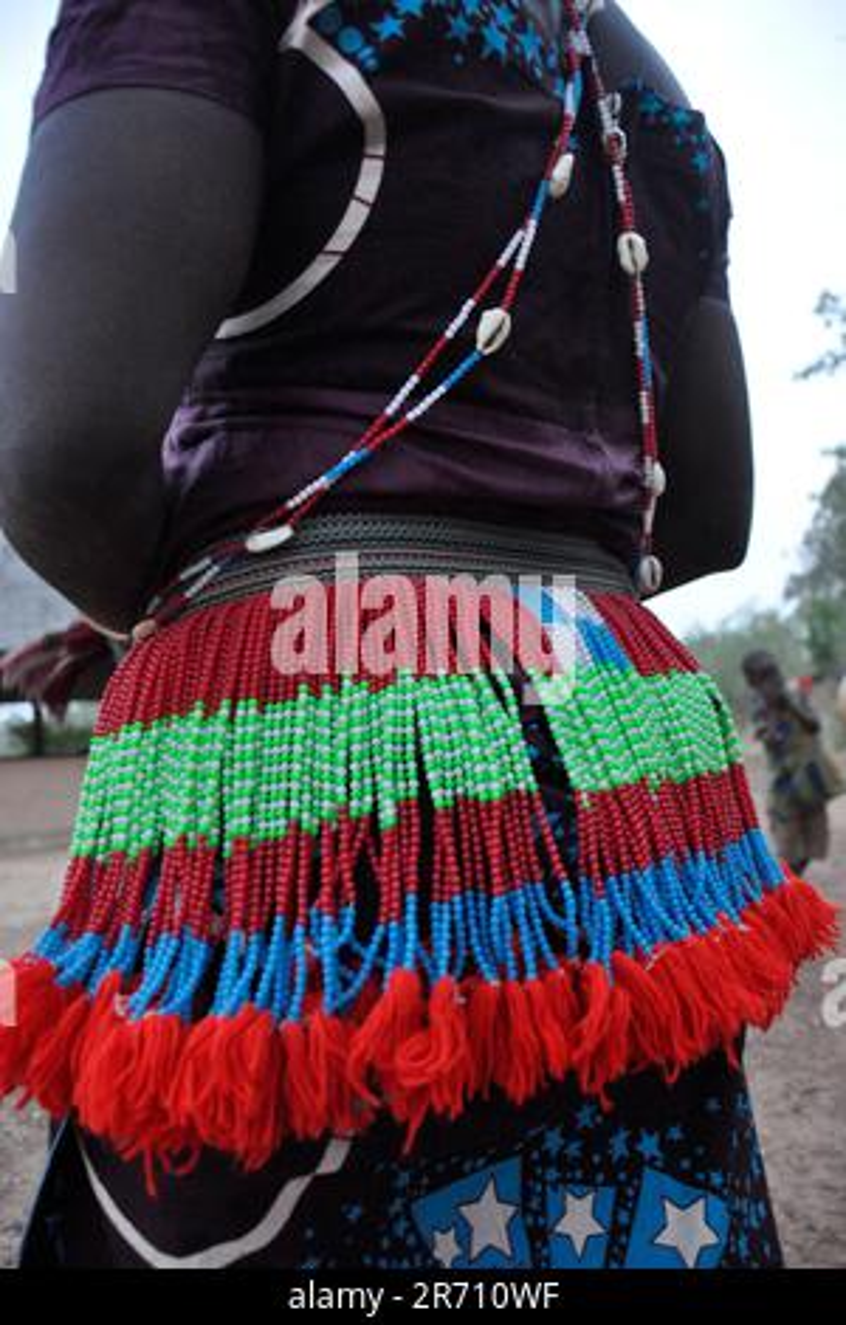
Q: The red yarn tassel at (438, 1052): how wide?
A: A gripper closing on the red yarn tassel at (438, 1052) needs an opening of about 0.041 meters.
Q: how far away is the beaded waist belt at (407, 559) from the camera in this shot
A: The camera is separated from the beaded waist belt at (407, 559) by 1.110 meters.
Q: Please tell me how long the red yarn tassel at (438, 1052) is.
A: In real life, the red yarn tassel at (438, 1052) is about 0.072 meters long.
